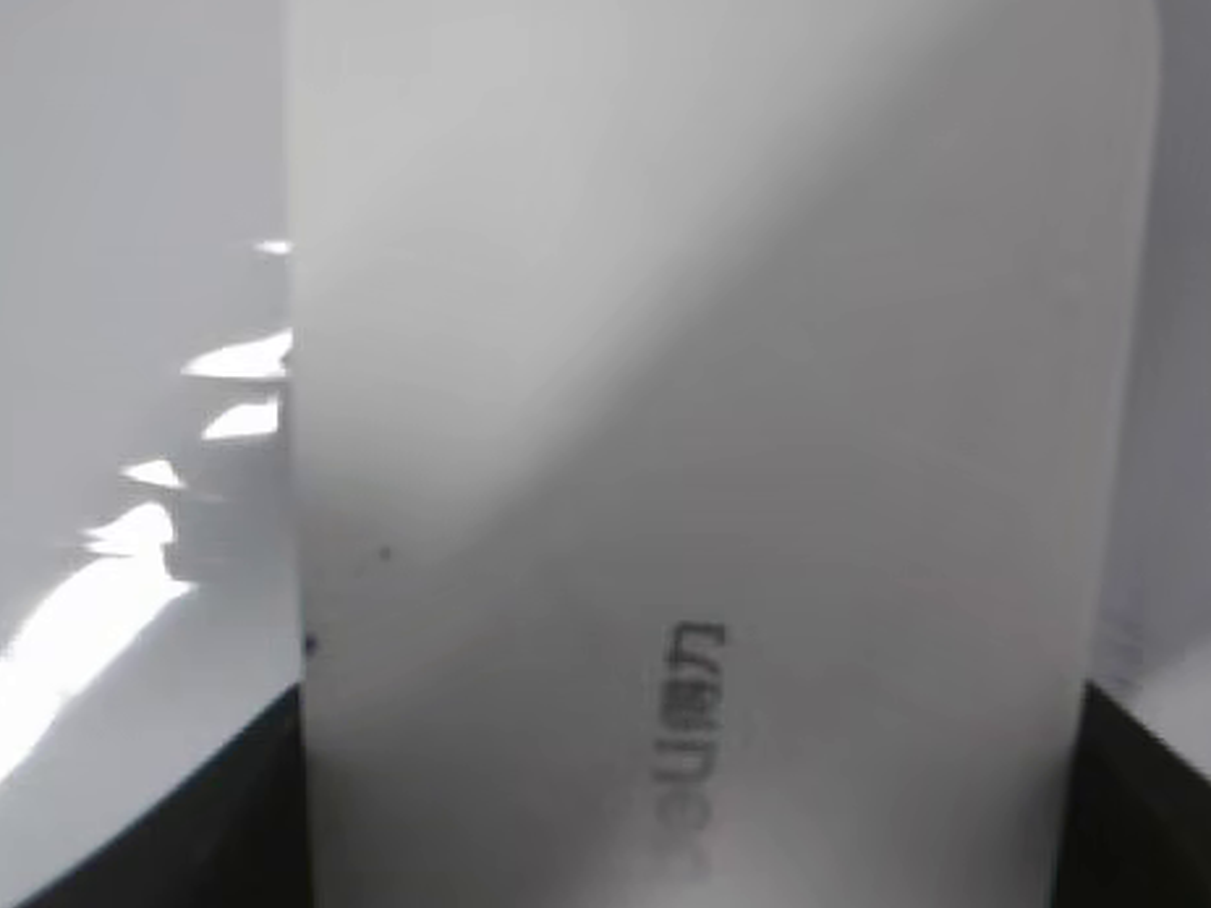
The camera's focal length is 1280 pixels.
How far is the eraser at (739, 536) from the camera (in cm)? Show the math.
Actual size ≈ 6.4 cm
Opposite edges: (302, 536), (1105, 536)
Size in pixels = 1105 - 302 = 803 px
Depth = focal length * actual size / size in pixels = 1280 * 6.4 / 803 = 10.2 cm
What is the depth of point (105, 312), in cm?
12.9
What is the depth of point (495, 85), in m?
0.096
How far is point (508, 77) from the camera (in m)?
0.096
